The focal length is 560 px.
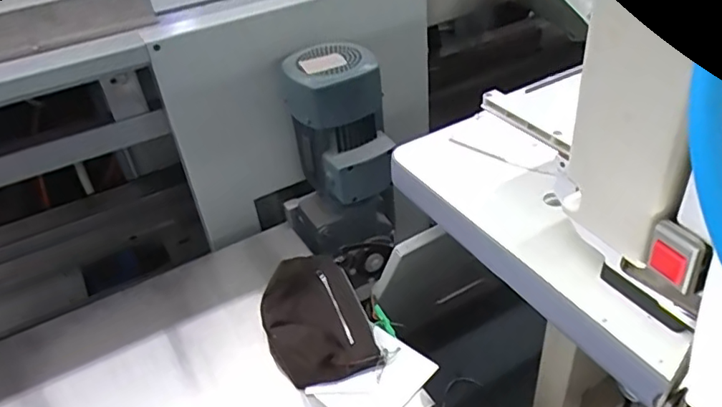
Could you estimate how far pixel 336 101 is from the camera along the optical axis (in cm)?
89.4

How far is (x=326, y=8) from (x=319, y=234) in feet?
1.44

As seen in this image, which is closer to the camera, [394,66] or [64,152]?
[64,152]

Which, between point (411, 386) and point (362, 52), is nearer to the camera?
point (411, 386)

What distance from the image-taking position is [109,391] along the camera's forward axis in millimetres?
810

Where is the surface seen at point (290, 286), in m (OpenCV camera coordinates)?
(-0.105, 0.123, 0.835)

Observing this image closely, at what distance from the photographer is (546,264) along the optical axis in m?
0.58

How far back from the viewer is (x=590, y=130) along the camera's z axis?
0.21 m

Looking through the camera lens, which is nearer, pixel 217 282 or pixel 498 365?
pixel 217 282

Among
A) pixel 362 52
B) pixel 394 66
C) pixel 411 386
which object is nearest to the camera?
pixel 411 386

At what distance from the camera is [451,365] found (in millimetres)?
1368

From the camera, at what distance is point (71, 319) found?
2.901 feet

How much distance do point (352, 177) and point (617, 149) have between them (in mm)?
713

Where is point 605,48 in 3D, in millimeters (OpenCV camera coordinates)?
(82, -52, 188)

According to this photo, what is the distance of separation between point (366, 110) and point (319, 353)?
1.291 ft

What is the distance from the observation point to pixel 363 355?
768mm

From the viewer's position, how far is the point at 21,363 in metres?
0.88

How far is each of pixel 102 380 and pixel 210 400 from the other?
158mm

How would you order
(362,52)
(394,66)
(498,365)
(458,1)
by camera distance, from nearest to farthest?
(362,52) → (394,66) → (458,1) → (498,365)

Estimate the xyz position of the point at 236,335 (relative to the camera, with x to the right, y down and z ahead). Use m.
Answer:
(-0.182, 0.192, 0.814)

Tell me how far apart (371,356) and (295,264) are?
0.20m

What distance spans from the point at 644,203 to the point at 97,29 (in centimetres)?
81.7

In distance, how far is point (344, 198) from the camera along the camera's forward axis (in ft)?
3.08
